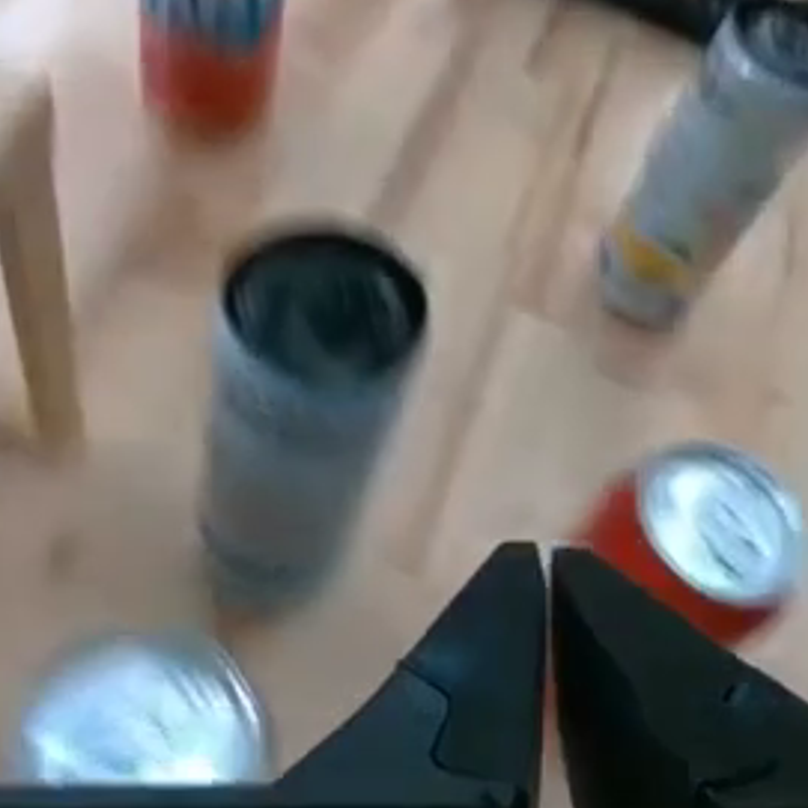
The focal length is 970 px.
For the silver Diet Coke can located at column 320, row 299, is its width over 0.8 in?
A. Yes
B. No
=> A
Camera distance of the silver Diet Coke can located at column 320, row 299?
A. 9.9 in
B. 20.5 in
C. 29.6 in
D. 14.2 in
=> A
